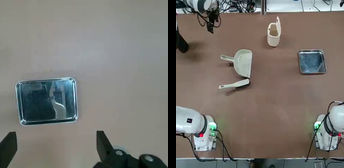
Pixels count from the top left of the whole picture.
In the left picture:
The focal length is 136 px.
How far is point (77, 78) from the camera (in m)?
0.614
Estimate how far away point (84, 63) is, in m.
0.608
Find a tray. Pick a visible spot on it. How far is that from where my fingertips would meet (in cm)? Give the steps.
Where the fingertips would meet: at (57, 132), depth ≈ 15.6 cm
Tray: at (47, 101), depth ≈ 61.4 cm
Forward = object depth - fingertip depth = 61.4 - 15.6 = 45.8 cm
Right of the fingertips ≈ -7.3 cm
Down from the fingertips ≈ 2.0 cm
Straight-line distance = √(forward² + right² + down²) = √(45.8² + (-7.3)² + 2.0²) = 46.4 cm
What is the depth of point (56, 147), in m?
0.644
